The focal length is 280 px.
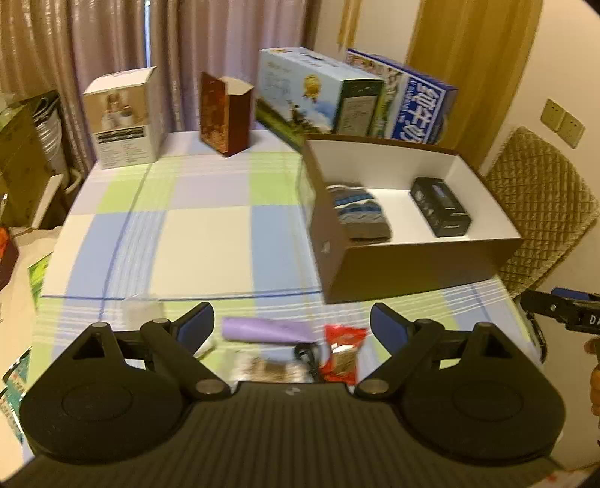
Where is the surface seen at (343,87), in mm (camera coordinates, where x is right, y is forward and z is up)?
(88, 434, 264)

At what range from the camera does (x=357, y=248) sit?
28.5 centimetres

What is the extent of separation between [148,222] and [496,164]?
3.405ft

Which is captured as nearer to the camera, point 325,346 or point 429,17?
point 325,346

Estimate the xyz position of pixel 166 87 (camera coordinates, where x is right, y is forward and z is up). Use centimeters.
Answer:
(-63.7, 116.1, 76.1)

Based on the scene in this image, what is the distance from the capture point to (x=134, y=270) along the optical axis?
1.194 feet

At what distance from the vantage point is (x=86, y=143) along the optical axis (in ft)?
3.946

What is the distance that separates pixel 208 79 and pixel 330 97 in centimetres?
24.1

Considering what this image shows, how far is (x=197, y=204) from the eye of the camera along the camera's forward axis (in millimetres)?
468

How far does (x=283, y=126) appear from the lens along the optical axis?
612 mm

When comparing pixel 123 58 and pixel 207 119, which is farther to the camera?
pixel 123 58

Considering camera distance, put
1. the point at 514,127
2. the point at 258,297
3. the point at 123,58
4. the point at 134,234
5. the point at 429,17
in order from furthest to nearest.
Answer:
the point at 123,58, the point at 514,127, the point at 429,17, the point at 134,234, the point at 258,297

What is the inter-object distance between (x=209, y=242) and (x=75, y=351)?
0.360 metres

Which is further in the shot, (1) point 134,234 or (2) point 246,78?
(2) point 246,78

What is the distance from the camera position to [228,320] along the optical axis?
0.314 metres

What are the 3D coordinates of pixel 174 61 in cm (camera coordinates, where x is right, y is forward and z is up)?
(-57.8, 108.0, 86.4)

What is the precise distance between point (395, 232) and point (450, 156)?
0.223 metres

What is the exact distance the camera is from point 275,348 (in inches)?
12.68

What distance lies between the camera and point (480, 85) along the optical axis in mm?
634

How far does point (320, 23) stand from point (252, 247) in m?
1.214

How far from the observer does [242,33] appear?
1041 millimetres

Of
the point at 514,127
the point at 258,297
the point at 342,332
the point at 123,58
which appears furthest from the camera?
the point at 123,58

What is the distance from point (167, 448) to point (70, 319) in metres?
0.391
